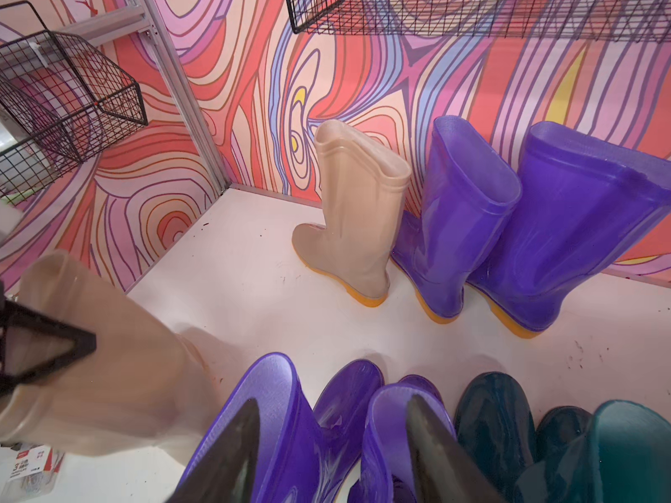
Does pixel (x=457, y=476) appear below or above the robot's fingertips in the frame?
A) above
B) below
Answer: B) below
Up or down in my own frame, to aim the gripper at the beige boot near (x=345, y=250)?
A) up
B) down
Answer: B) down
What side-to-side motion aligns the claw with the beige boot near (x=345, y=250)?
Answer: Right by 1.2 cm.
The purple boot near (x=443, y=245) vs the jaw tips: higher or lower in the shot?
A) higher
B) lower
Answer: A) higher
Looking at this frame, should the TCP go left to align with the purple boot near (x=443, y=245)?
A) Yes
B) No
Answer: B) No
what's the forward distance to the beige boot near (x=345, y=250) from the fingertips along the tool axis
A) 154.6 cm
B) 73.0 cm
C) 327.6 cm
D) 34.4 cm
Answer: D) 34.4 cm
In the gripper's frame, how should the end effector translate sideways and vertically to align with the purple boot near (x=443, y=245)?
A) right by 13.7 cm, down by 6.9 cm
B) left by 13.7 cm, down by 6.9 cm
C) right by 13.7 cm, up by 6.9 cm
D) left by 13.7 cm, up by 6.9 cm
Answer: A) right by 13.7 cm, down by 6.9 cm
